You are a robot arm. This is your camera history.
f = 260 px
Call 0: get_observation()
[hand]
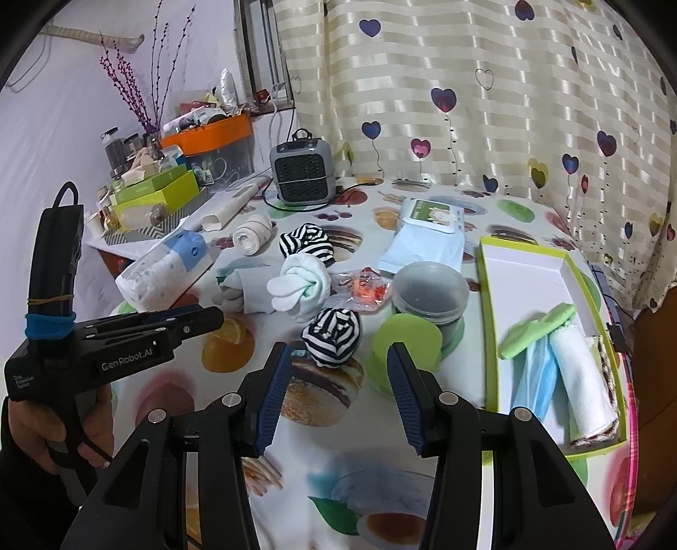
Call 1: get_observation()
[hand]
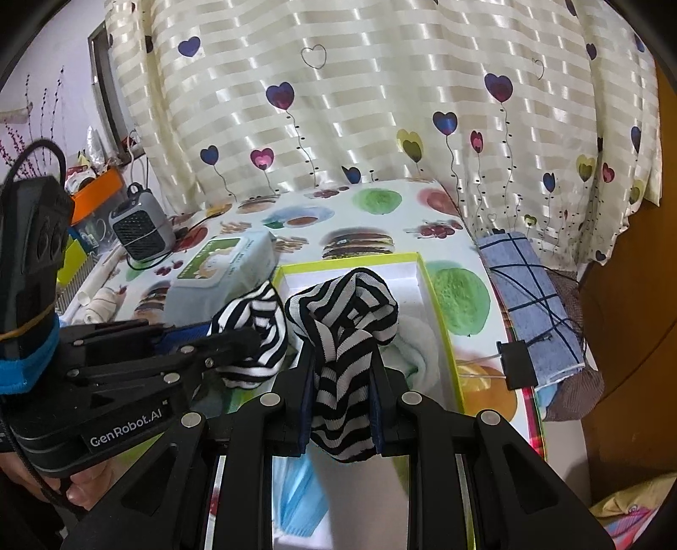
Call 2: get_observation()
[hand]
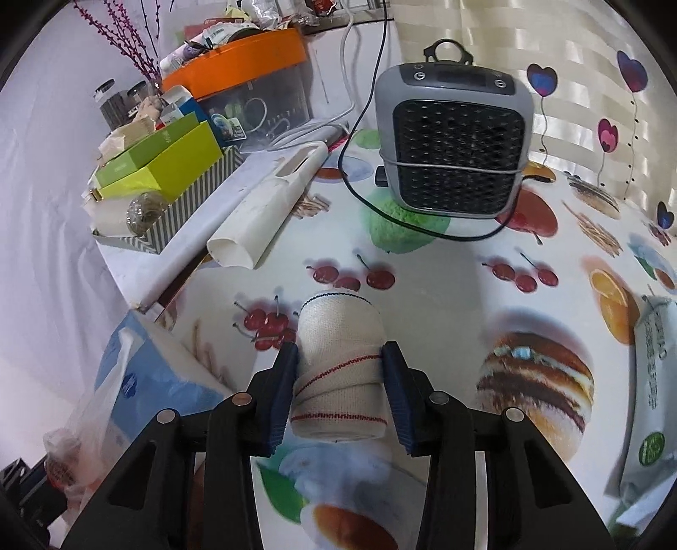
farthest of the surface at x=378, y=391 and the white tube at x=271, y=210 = The white tube at x=271, y=210
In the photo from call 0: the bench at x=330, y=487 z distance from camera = 14.9 centimeters
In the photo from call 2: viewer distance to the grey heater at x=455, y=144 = 14.7 centimeters
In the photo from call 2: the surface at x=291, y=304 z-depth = 19.0 centimeters
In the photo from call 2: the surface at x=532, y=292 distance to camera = 15.2 centimeters
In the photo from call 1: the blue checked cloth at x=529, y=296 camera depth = 42.3 centimeters
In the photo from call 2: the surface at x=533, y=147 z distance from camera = 25.2 centimeters
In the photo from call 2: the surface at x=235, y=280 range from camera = 21.6 centimeters
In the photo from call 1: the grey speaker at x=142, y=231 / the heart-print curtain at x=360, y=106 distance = 47.0 centimeters
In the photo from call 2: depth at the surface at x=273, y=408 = 7.6 centimeters
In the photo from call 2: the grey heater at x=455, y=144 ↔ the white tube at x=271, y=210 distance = 16.3 centimeters
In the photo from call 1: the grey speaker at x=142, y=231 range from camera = 37.1 centimeters
